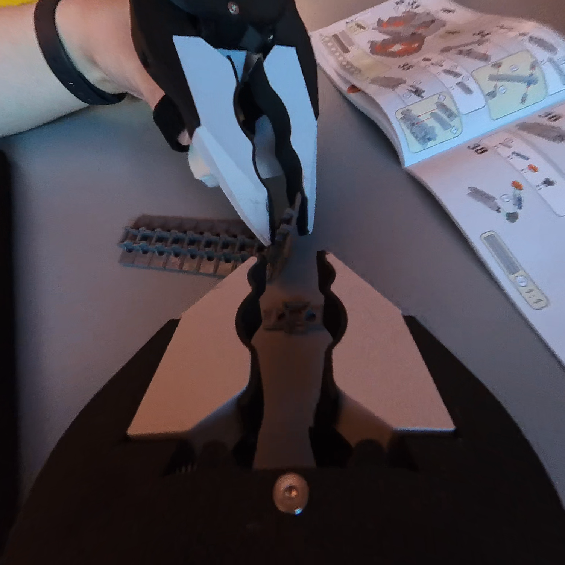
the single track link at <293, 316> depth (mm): 172
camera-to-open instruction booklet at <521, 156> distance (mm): 176
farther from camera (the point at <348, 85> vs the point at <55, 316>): point at <348, 85>
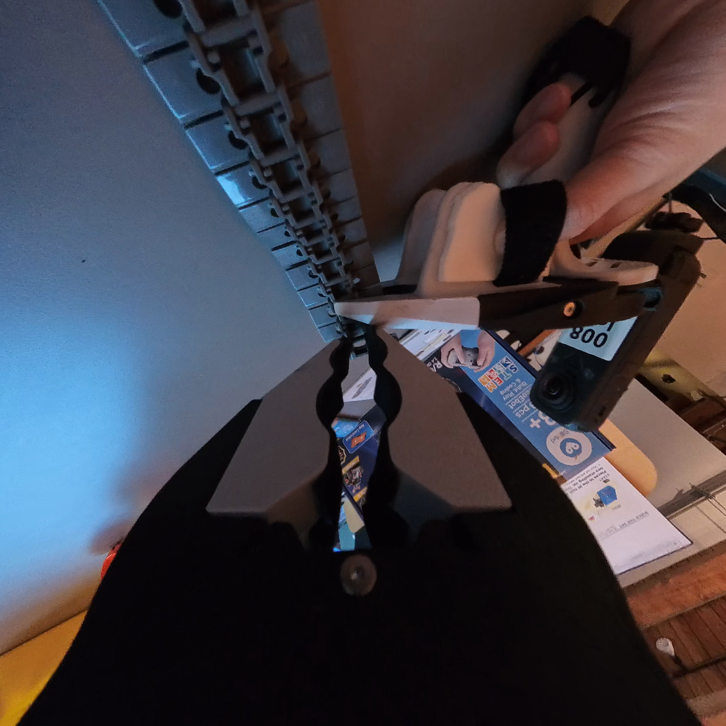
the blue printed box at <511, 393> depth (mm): 395
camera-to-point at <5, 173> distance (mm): 65
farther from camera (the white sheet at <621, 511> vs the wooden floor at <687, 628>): wooden floor
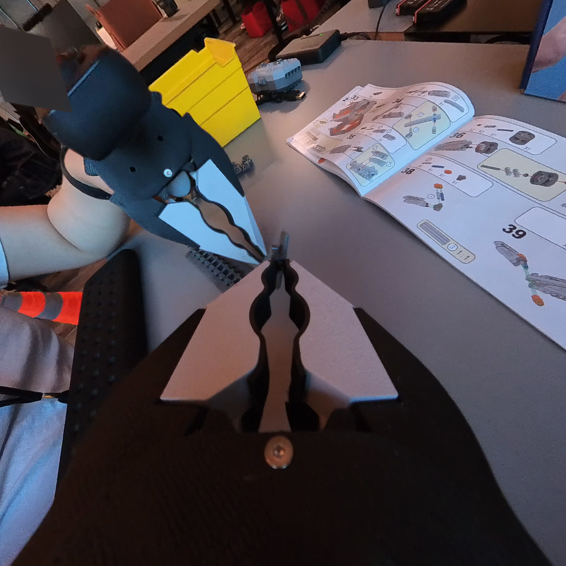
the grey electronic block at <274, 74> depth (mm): 404
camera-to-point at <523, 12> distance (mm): 270
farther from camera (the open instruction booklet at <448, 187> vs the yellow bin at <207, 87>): yellow bin
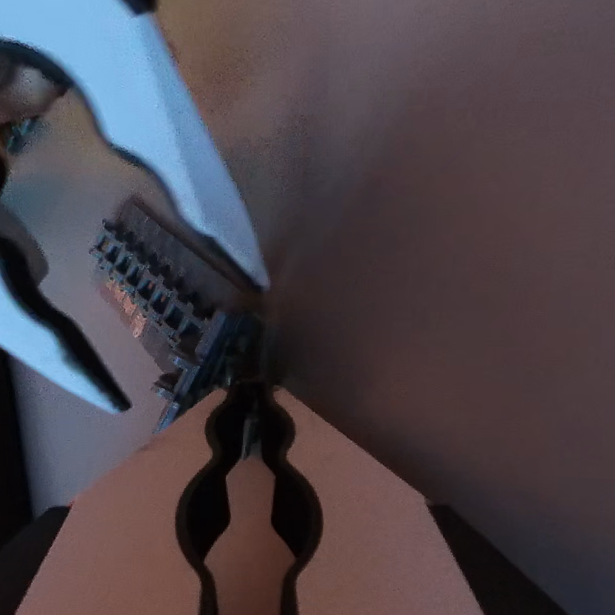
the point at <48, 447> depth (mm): 248
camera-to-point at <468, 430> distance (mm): 121
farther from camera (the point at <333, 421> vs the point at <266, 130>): point at <266, 130>
